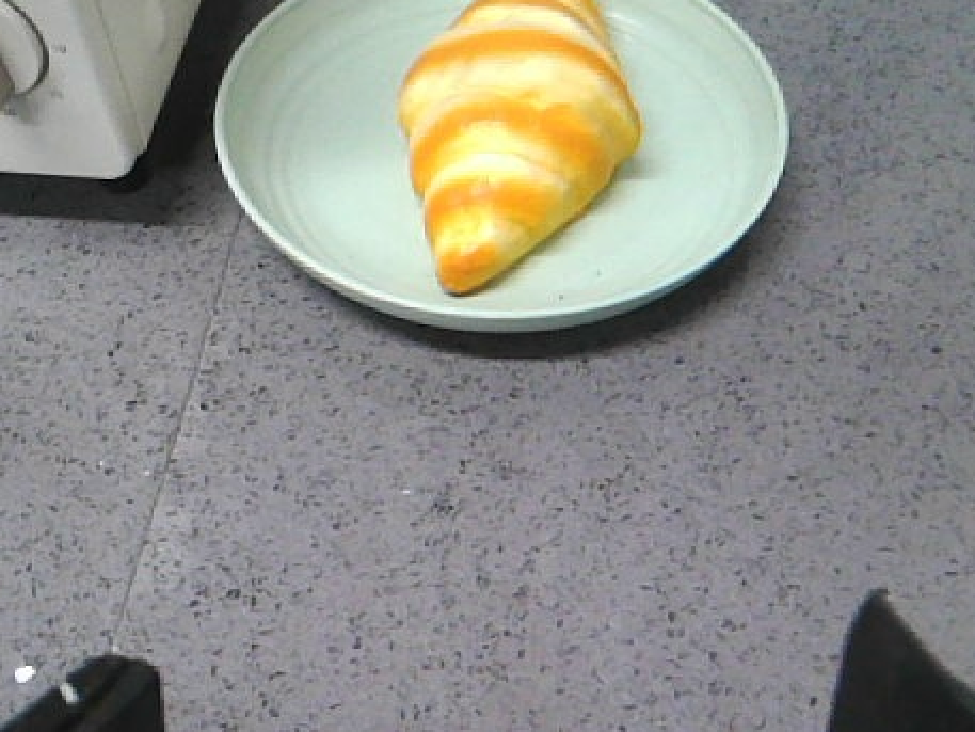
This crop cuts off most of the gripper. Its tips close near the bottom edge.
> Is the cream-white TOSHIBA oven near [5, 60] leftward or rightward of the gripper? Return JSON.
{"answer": "left"}
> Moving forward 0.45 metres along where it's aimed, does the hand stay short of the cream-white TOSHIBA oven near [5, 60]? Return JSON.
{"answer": false}
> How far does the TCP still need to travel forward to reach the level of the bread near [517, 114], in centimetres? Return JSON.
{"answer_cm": 25.5}
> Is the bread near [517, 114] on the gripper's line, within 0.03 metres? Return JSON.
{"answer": false}
